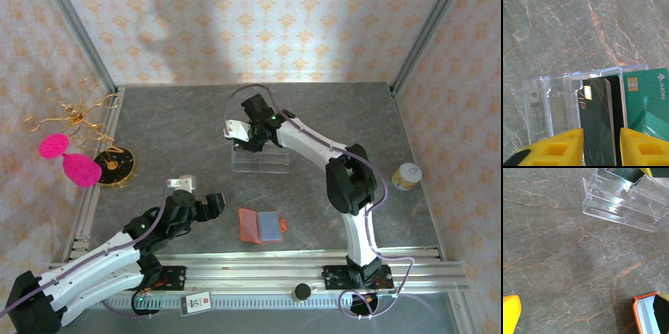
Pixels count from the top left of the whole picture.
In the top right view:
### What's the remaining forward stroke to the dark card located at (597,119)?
0.011 m

